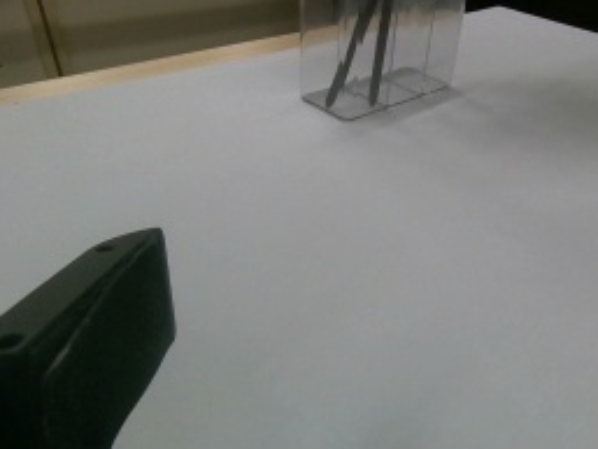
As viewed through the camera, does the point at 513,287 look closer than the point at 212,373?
No

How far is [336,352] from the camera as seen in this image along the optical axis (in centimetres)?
20.2

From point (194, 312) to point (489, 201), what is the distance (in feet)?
0.579

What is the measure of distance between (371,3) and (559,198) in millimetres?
175

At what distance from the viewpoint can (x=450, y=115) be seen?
382 millimetres

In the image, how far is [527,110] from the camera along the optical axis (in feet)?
1.284

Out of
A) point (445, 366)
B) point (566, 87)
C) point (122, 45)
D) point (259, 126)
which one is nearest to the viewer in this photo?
point (445, 366)

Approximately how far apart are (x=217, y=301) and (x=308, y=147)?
0.484ft

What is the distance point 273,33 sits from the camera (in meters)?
1.751

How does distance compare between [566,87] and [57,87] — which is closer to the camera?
[566,87]

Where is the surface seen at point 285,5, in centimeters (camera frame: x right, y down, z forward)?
(-4.4, -74.8, 172.3)

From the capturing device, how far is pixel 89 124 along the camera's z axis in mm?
364

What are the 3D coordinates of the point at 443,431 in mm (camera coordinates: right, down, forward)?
(51, 73, 173)

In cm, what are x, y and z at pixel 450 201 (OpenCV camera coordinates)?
(8.8, -1.4, 28.6)

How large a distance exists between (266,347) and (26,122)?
10.47 inches

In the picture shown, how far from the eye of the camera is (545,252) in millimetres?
249

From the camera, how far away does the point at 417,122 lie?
1.219 feet

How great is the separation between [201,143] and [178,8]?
134.3 centimetres

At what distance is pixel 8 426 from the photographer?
0.062 m

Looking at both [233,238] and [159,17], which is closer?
[233,238]

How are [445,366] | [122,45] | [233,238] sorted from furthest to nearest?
[122,45] → [233,238] → [445,366]

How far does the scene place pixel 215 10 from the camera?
1583 millimetres

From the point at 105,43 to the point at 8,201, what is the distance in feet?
4.330
